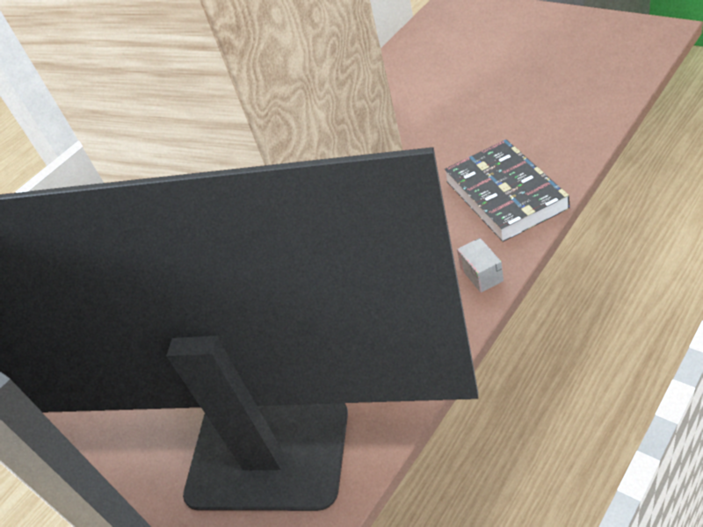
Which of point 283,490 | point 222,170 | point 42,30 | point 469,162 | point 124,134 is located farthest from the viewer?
point 469,162

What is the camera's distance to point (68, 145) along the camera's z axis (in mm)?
2527

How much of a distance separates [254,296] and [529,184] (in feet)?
2.112

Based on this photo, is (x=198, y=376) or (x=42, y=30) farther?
(x=198, y=376)

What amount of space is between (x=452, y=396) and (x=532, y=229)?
1.444 ft

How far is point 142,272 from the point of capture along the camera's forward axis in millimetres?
788

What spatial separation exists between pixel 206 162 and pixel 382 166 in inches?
10.66

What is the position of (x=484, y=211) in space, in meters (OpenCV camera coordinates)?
(0.220, -0.086, 1.252)

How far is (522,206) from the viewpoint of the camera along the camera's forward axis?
124.0cm

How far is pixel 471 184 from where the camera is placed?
130.4 centimetres

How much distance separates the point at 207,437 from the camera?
1.093 meters

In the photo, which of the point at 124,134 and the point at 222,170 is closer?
the point at 222,170

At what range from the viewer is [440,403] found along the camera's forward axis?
3.468 feet

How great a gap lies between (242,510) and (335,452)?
5.70 inches

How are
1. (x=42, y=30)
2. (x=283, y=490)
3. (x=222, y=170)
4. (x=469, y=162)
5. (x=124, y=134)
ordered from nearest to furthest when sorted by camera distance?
(x=222, y=170)
(x=42, y=30)
(x=124, y=134)
(x=283, y=490)
(x=469, y=162)

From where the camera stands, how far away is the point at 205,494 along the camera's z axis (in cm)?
103.1

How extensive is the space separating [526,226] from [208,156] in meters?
0.607

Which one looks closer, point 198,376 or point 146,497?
point 198,376

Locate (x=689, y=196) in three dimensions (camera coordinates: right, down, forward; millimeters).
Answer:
(1092, -217, 2446)

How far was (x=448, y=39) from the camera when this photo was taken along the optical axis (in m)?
1.686

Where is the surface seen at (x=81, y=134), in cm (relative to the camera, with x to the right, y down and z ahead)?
(-31.8, -15.2, 89.1)

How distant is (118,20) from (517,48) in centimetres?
107.2

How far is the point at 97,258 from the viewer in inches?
30.66
